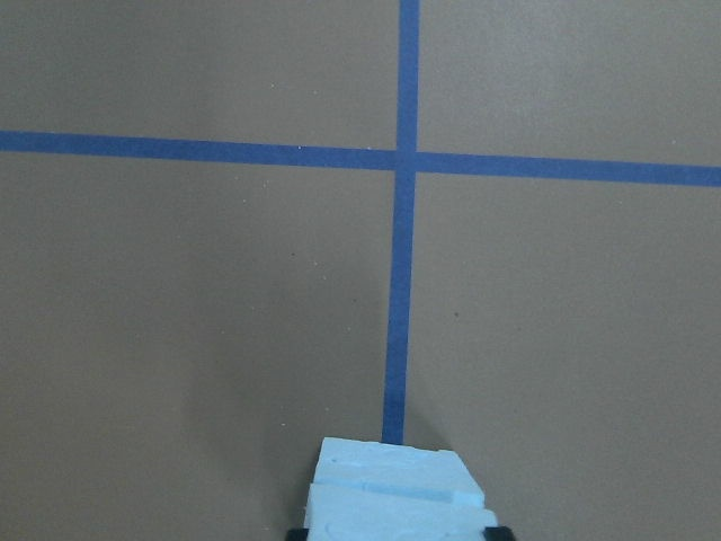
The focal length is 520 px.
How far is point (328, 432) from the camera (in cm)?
24.3
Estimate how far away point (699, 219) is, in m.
0.250
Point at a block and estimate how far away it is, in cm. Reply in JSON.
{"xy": [399, 470], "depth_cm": 20.6}
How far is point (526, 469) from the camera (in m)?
0.242
